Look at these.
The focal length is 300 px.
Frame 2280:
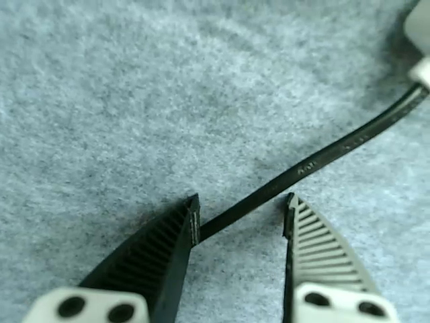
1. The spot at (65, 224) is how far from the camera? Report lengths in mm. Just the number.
147
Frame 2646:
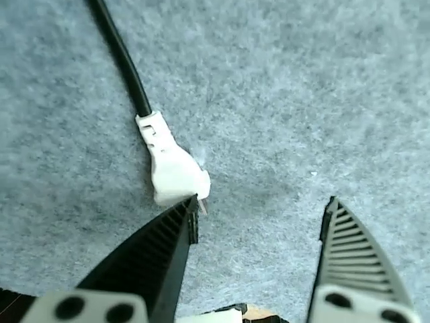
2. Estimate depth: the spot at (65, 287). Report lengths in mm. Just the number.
200
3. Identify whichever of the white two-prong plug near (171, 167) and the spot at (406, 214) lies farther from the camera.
spot at (406, 214)
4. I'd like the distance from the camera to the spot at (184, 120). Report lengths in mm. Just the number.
114
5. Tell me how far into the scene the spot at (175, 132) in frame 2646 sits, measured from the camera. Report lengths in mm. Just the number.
118
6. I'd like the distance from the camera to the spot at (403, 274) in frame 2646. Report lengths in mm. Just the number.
199
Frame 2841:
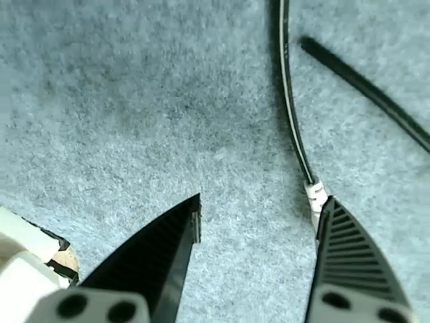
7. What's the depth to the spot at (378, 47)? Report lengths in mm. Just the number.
106
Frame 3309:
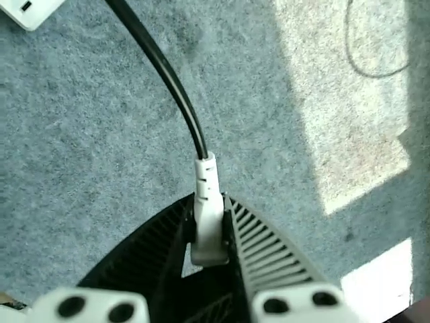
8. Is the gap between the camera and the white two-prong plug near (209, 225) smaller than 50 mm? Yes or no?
No
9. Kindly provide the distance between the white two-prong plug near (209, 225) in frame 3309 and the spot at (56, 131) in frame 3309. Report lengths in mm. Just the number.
130
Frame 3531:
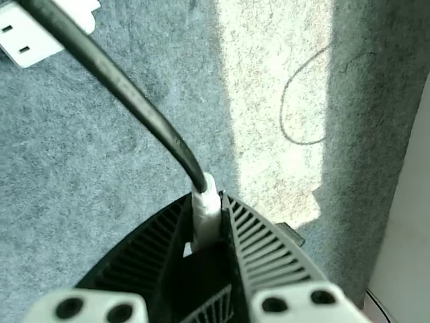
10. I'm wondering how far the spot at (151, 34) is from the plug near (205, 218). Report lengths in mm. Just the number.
152
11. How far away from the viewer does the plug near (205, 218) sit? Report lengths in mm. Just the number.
118
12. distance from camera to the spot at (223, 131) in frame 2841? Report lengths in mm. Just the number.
139
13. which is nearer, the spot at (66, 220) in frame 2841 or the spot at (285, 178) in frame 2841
spot at (285, 178) in frame 2841
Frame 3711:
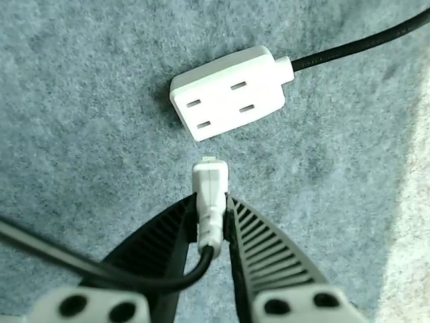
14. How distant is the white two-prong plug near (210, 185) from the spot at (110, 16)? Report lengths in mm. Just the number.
87
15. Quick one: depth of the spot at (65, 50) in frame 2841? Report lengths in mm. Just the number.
136
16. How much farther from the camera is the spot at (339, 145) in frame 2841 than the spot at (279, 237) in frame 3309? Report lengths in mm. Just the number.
29
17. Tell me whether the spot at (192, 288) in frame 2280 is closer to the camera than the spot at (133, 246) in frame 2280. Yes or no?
No
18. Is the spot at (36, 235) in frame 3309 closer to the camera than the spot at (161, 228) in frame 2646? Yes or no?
No
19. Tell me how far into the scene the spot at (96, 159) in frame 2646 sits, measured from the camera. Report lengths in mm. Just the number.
126
